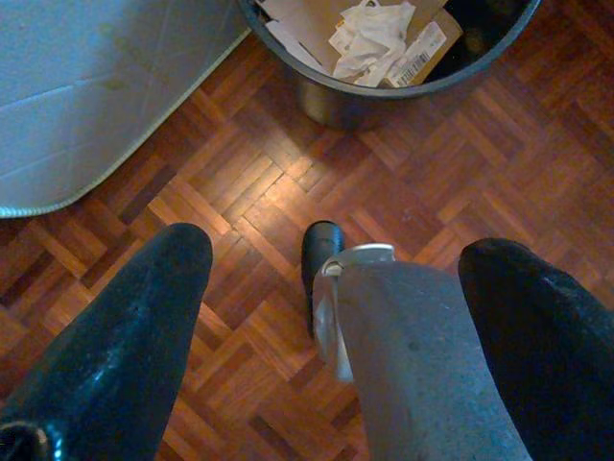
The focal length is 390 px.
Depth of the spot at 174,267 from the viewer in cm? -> ~7.7 centimeters
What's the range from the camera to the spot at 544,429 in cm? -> ~6.9 centimeters
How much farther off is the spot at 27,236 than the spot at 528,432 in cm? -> ~52.9 centimeters
